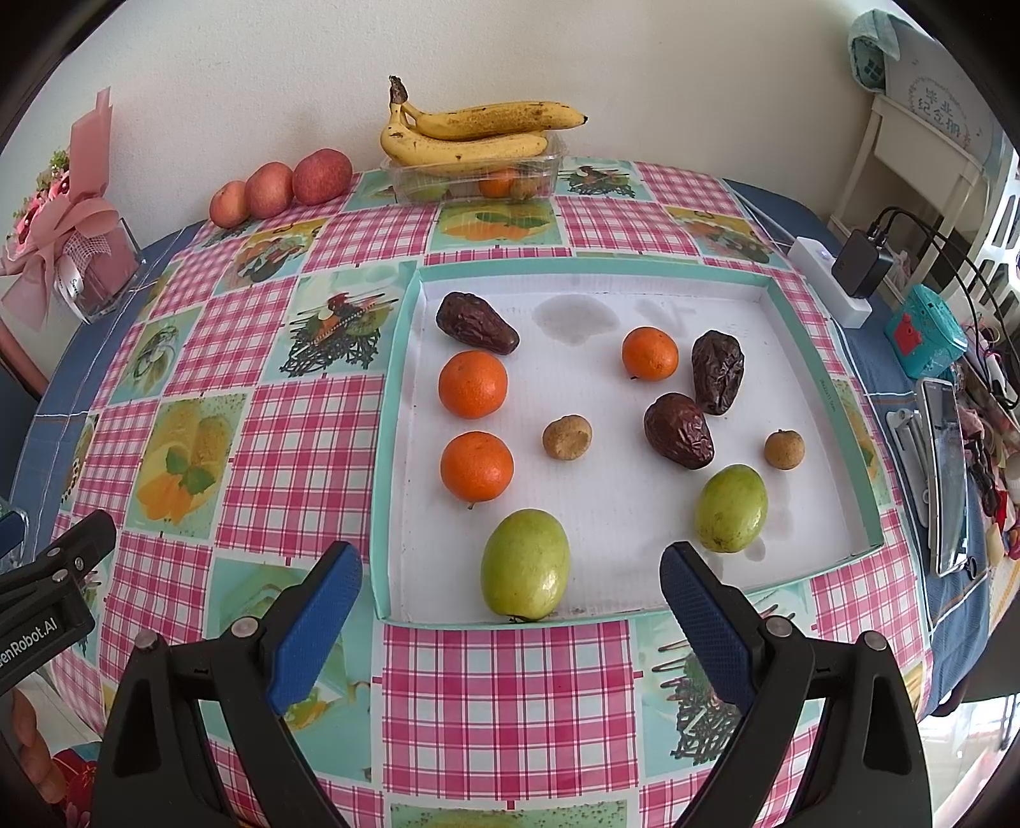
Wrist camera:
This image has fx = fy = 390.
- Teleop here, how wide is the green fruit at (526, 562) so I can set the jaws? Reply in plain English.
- I'd estimate 37 mm.
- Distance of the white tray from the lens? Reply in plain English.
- The camera is 203 mm from the white tray.
